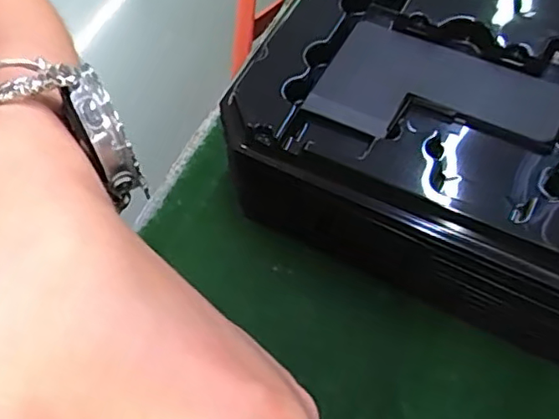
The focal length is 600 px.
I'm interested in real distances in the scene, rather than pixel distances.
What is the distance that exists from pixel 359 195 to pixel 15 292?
14.6 centimetres

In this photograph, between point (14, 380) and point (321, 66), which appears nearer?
point (14, 380)

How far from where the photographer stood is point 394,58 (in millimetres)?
263

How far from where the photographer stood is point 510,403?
25.0 centimetres

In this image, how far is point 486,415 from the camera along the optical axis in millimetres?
248

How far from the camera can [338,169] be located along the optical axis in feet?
0.758

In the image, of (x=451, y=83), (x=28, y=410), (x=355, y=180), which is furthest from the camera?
(x=451, y=83)

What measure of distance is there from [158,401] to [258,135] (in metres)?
0.152

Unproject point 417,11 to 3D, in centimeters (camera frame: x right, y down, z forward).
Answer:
(6.1, -8.8, 26.6)

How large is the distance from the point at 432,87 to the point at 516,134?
3.8 cm

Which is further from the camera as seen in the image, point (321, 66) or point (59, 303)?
point (321, 66)

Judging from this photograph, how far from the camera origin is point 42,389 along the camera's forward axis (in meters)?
0.105

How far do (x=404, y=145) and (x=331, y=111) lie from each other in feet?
0.120

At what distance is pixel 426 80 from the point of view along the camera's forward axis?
0.255 metres

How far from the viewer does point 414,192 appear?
0.224 m

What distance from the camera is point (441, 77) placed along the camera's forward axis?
10.04 inches

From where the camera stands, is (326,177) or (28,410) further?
(326,177)

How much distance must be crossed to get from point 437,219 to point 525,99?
2.77 inches

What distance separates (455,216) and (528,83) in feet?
0.253

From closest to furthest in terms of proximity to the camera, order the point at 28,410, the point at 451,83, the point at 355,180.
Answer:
the point at 28,410 < the point at 355,180 < the point at 451,83

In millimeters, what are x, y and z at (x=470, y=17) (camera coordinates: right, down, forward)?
(83, -83, 262)

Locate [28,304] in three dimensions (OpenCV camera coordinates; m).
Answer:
(-0.047, 0.018, 0.112)

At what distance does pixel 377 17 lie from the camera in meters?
0.277
